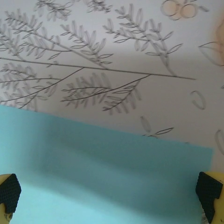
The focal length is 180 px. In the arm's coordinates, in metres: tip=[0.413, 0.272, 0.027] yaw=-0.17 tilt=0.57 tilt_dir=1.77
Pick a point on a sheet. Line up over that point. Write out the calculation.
Sheet: pixel (95, 158)
Spot straight below the gripper: (113, 175)
Offset right in the picture ≈ -0.011 m
Offset up in the picture ≈ 0.009 m
Picture right, in the arm's axes = (cos(yaw), sin(yaw)) = (cos(-0.17), sin(-0.17)) = (0.986, -0.169)
Picture up, in the arm's axes = (-sin(yaw), cos(yaw)) = (0.169, 0.986)
Move = offset right × picture right + offset up × picture up = -0.011 × (0.986, -0.169) + 0.009 × (0.169, 0.986) = (-0.009, 0.011) m
New position = tip + move = (0.413, 0.272) + (-0.009, 0.011) = (0.404, 0.283) m
Length of the move = √((-0.009)² + 0.011²) = 0.014 m
Lined up before moving (within 0.02 m)? 0.014 < 0.02, so yes
